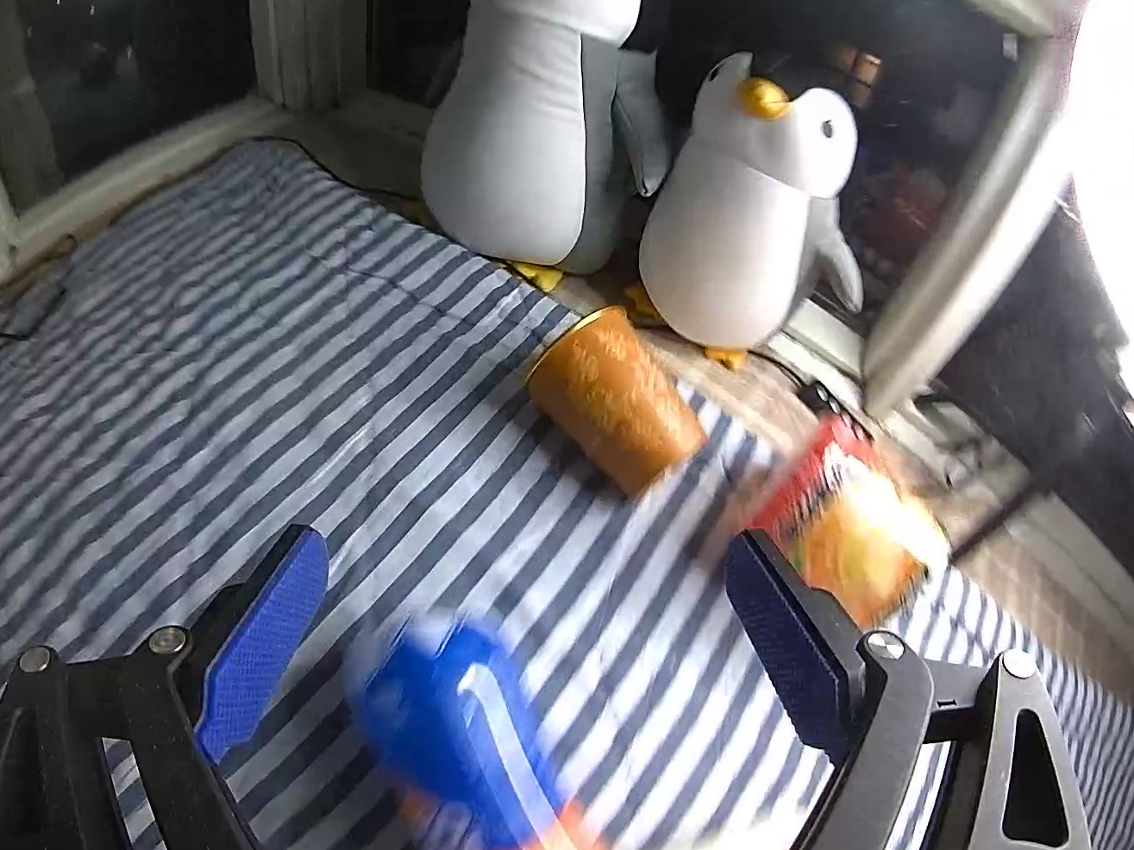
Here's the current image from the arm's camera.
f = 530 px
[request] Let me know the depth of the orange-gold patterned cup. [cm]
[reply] 26.7
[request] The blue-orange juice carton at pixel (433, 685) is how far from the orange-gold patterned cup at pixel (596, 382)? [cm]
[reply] 16.3
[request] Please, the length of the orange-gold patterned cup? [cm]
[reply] 8.6
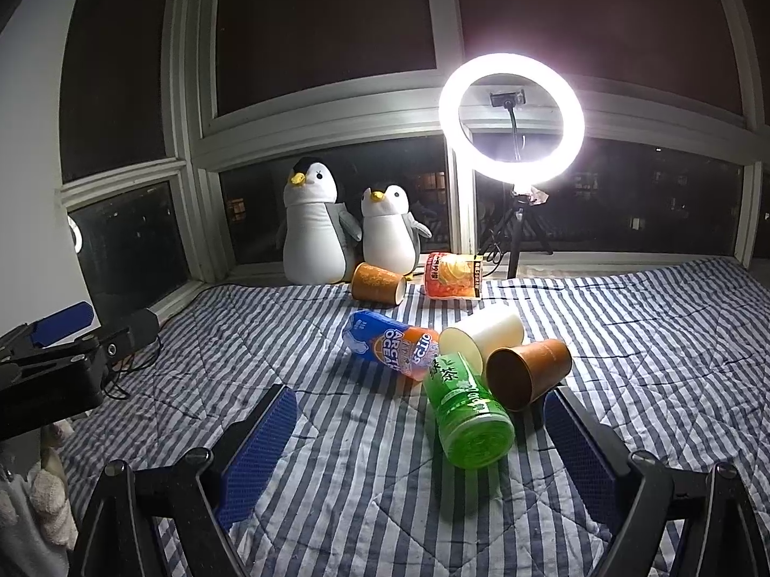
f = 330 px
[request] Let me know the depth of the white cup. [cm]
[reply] 40.2
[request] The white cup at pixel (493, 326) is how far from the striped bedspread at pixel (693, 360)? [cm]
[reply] 31.9
